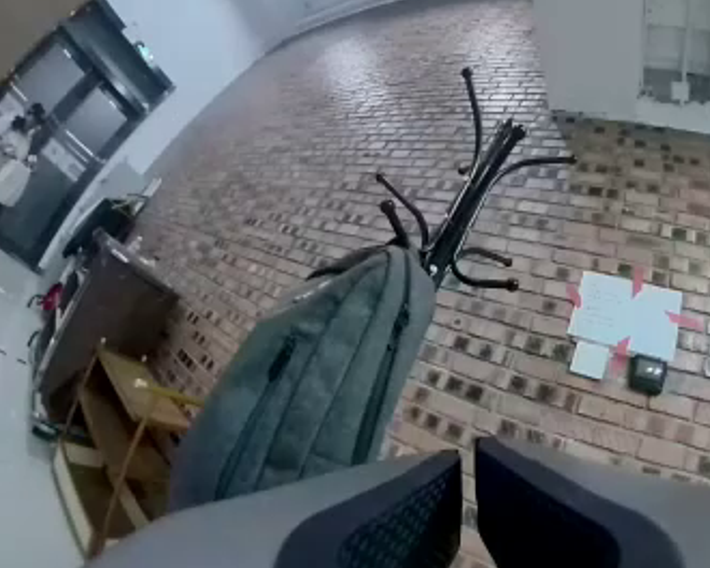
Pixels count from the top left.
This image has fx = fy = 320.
point 646,306-the backpack at 304,386 closer to camera: The backpack at 304,386.
farther from viewpoint point 203,394 vs point 377,265: Point 203,394.
point 463,29 z-depth: 81 inches.
